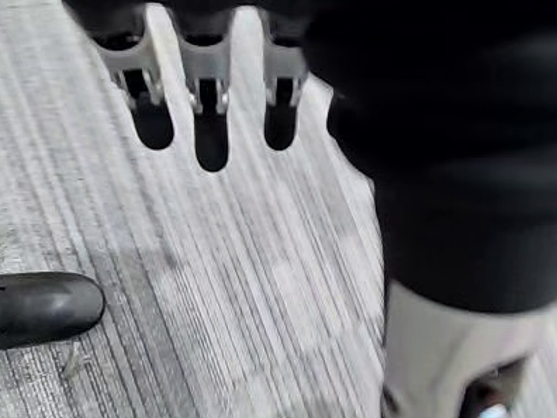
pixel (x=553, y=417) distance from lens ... 645 millimeters
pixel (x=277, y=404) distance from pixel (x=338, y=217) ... 247 millimeters
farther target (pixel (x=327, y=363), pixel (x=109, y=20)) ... Pixel (x=327, y=363)
